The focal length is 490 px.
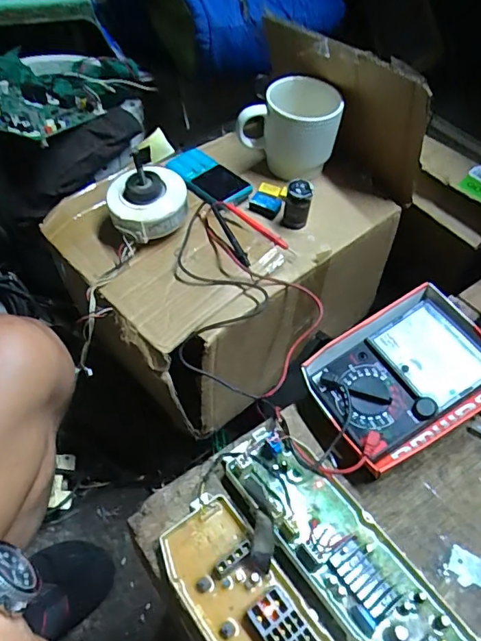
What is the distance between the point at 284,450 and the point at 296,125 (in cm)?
36.8

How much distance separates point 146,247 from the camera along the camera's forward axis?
0.557 metres

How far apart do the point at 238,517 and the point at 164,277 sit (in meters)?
0.258

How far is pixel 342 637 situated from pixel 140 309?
13.40 inches

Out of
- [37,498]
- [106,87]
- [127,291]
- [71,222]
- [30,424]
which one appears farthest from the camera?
[106,87]

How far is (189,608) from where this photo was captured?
1.204 ft

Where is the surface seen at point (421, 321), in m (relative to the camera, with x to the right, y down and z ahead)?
(0.181, 0.001, 0.486)

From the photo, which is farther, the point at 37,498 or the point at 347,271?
the point at 347,271

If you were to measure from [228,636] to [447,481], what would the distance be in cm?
24.0

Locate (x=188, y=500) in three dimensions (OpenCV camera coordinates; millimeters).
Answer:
(-45, 158, 428)

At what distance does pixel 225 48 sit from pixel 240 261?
35.9cm

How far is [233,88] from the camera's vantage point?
0.767m

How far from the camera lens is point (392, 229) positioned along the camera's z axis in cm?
64.0

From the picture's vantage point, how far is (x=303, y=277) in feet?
1.794

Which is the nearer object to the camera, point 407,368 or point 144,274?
point 407,368

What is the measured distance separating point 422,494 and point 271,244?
295 millimetres

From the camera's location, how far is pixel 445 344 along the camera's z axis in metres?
0.467

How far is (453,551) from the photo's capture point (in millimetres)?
417

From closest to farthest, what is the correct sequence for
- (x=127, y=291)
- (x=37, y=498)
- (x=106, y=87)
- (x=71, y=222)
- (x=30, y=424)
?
(x=30, y=424)
(x=37, y=498)
(x=127, y=291)
(x=71, y=222)
(x=106, y=87)

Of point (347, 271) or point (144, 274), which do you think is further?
point (347, 271)

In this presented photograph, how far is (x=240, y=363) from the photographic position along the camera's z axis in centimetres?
56.5

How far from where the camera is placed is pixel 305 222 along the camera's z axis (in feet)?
1.895

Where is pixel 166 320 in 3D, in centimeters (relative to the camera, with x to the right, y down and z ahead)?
(-7.5, 0.0, 49.9)
